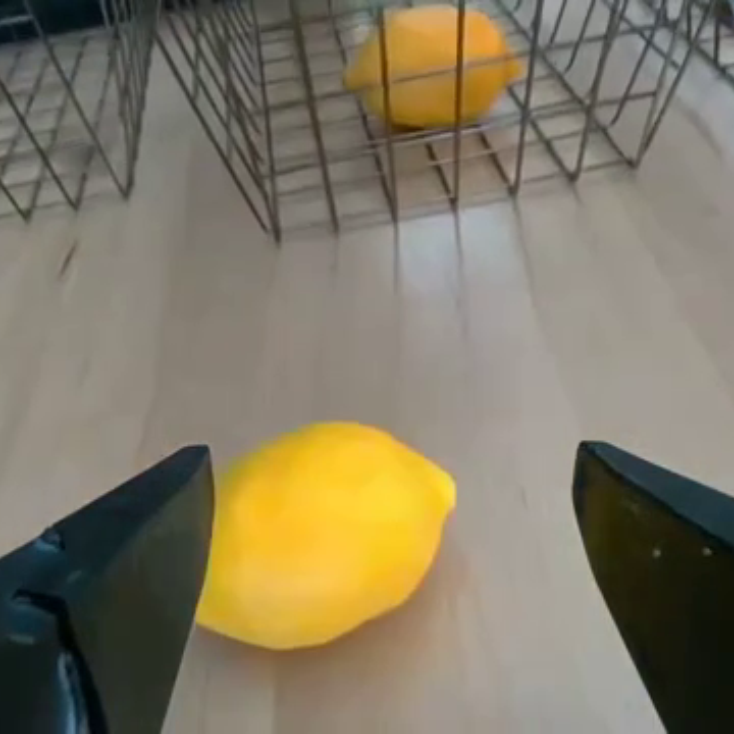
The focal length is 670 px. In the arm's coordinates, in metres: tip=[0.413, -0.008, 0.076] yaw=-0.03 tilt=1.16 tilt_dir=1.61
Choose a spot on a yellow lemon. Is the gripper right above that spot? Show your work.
Yellow lemon: at (333, 508)
Going straight down, the gripper lands at: (417, 665)
Offset right in the picture ≈ -0.013 m
Offset up in the picture ≈ 0.015 m
Picture right, in the arm's axes = (cos(yaw), sin(yaw)) = (cos(-0.03), sin(-0.03)) = (1.000, -0.030)
Picture up, in the arm's axes = (-sin(yaw), cos(yaw)) = (0.030, 1.000)
Move = offset right * picture right + offset up * picture up = -0.013 * (1.000, -0.030) + 0.015 * (0.030, 1.000) = (-0.013, 0.015) m
Goal = tip + move = (0.413, -0.008) + (-0.013, 0.015) = (0.400, 0.007) m
Distance to move = sqrt((-0.013)^2 + 0.015^2) = 0.01985 m
Lined up (within 0.02 m)? 0.01985 < 0.02, so yes
